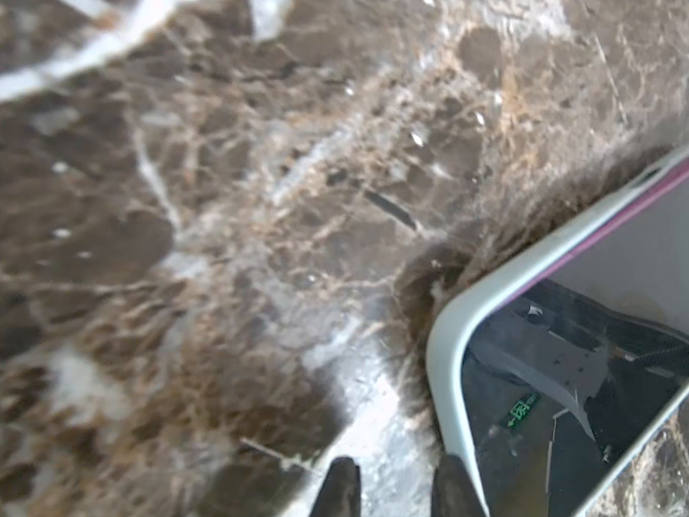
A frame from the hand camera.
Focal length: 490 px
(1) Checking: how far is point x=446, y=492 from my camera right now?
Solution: 3.3 inches
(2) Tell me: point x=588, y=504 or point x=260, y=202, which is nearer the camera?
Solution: point x=260, y=202
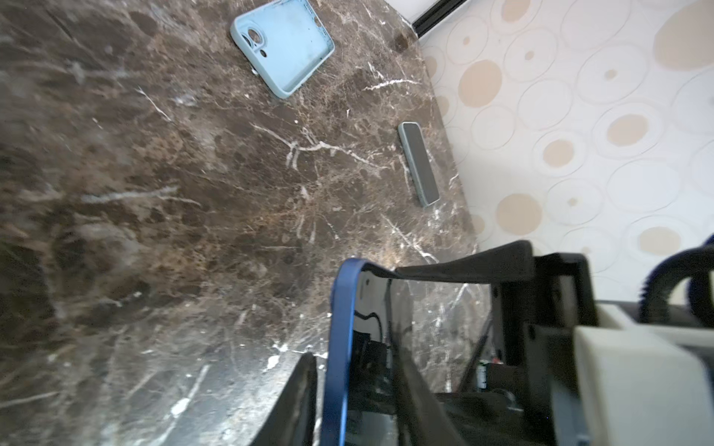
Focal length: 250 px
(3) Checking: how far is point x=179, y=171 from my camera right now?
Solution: 7.2 inches
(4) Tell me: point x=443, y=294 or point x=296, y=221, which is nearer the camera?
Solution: point x=296, y=221
